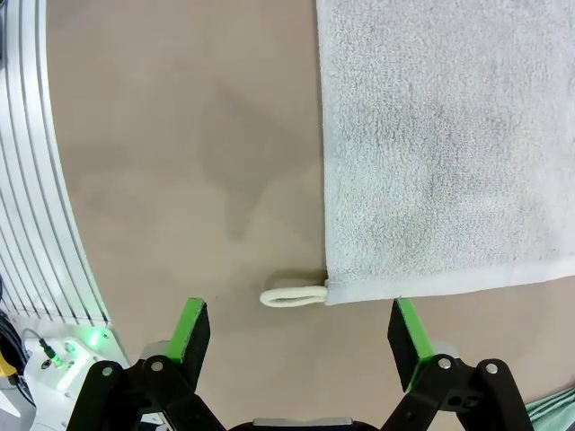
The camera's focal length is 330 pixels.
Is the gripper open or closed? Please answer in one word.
Open

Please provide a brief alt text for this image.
Robot gripper near a pale towel

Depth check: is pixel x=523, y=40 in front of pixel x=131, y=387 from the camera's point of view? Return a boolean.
false

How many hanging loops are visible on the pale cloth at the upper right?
There is one hanging loop visible on the cloth.

